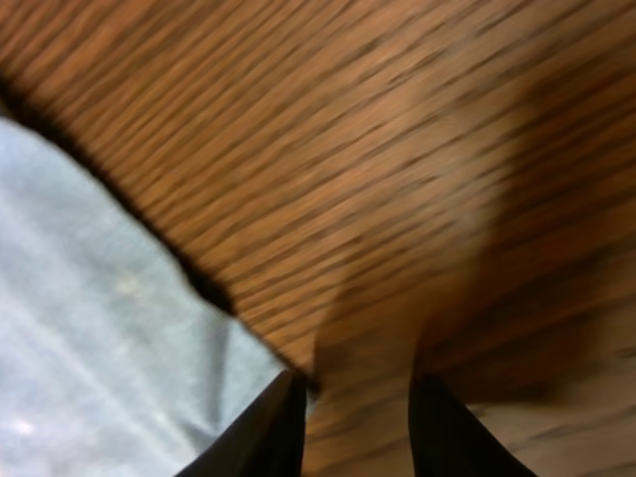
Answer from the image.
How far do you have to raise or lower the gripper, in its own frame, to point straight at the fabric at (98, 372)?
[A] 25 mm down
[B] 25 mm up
A
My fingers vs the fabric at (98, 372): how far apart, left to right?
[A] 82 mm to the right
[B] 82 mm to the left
B
